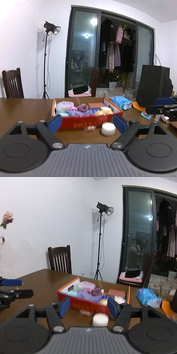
Prompt: Please report the distance between the lens and pixel (53, 254). (in mm) Leave out the unit.
Response: 1038

Prompt: distance from pixel (9, 299) to the stand at (104, 209) (mm)? Leave out the unit.
Response: 1801

Prompt: I want to know how far the dark wooden chair at (60, 260) is from the camera. (in mm) Leave out the unit.
Response: 1183

Prompt: How much extra distance from the camera does pixel (94, 260) have compared with pixel (23, 283) (mm)? Leave out the unit.
Response: 1452

Prompt: Check: the stand at (104, 209) nearer than 800 mm to camera? Answer yes or no.
Response: No

Prompt: Given 5000 mm, is pixel (124, 237) nearer the camera than that? Answer yes or no.
Response: Yes

